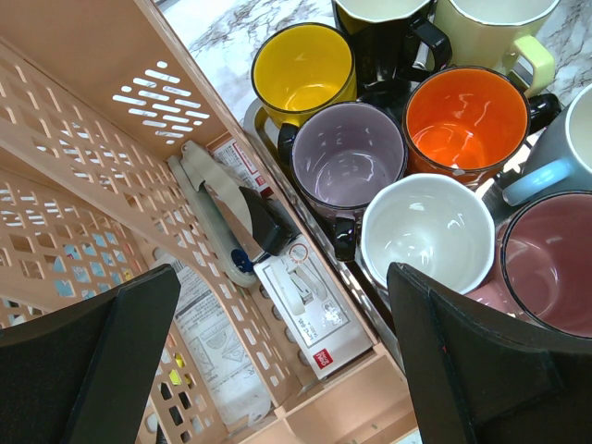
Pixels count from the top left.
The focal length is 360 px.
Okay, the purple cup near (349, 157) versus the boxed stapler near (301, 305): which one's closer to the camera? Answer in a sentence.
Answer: The boxed stapler is the nearer one.
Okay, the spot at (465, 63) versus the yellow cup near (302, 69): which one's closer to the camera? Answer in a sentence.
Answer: The spot at (465, 63) is the nearer one.
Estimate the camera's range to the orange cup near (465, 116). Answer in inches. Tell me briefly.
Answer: About 12.5 inches.
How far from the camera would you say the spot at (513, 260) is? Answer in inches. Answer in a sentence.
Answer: It's roughly 11.9 inches from the lens.
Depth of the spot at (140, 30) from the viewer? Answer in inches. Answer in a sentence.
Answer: The spot at (140, 30) sits about 9.3 inches away.
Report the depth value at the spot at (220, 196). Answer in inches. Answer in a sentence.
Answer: The depth is 12.9 inches.
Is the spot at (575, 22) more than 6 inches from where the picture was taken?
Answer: Yes.
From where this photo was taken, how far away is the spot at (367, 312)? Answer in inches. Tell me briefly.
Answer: 12.8 inches, roughly.
